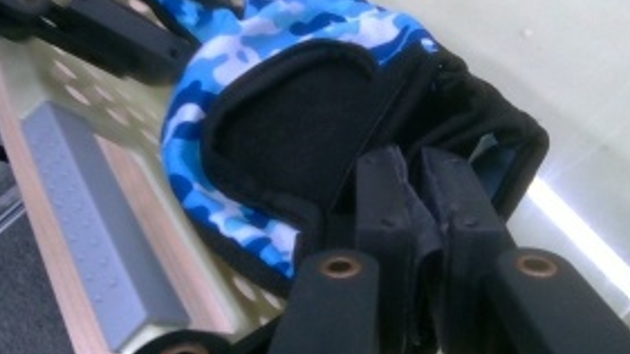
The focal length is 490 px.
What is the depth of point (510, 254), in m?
0.073
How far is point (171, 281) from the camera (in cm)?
11.0
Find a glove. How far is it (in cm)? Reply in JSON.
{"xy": [321, 79], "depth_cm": 12.1}
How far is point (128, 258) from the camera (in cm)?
10.4
